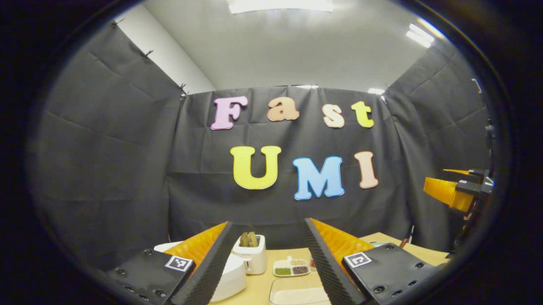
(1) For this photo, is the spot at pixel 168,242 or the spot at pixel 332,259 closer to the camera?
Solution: the spot at pixel 332,259
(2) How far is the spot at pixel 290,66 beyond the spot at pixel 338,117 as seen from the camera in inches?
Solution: 41.2 inches
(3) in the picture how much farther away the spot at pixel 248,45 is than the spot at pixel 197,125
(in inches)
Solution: 25.8 inches
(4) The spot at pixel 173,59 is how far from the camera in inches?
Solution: 52.5 inches
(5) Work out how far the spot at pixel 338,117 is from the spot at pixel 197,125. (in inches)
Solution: 38.4 inches
